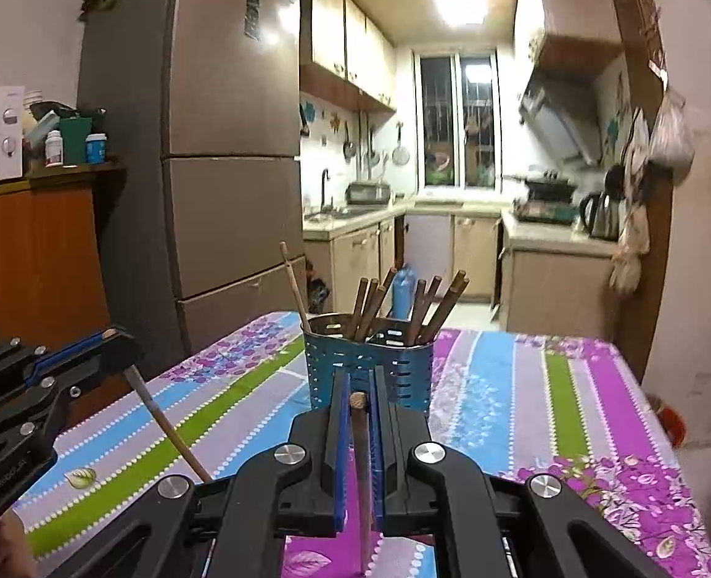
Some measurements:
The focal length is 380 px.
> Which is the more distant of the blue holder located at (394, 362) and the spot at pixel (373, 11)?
The spot at pixel (373, 11).
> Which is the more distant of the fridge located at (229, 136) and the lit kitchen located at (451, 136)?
The lit kitchen.
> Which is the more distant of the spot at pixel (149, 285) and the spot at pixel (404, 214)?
The spot at pixel (404, 214).
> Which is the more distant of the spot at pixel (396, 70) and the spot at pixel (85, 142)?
The spot at pixel (396, 70).
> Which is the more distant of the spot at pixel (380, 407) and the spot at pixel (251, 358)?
The spot at pixel (251, 358).
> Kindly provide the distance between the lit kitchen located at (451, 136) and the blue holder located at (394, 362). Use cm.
About 327.3 centimeters.
